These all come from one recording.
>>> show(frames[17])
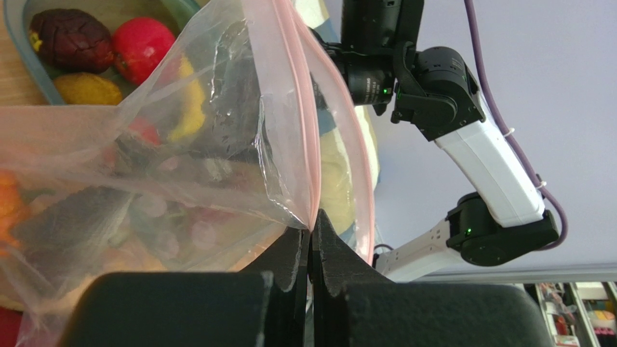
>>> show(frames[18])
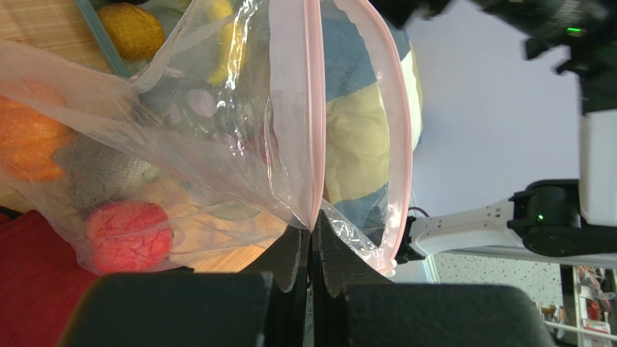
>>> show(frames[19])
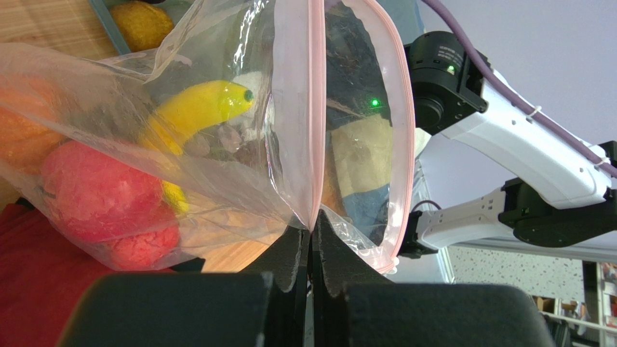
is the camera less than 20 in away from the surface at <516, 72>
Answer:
No.
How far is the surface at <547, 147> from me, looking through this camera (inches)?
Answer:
About 12.0 in.
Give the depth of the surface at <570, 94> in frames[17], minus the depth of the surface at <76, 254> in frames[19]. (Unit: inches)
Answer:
12.8 in.
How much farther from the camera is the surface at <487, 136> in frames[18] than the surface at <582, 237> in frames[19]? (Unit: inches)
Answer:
14.2 in.
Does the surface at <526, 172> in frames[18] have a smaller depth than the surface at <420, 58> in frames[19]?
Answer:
No.
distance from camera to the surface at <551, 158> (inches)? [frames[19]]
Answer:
About 12.1 in.
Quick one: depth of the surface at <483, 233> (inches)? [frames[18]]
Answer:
About 19.1 in.
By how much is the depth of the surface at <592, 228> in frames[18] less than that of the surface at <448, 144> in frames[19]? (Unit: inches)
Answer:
16.6 in.
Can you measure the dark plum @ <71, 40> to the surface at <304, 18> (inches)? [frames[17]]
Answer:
About 13.0 in.
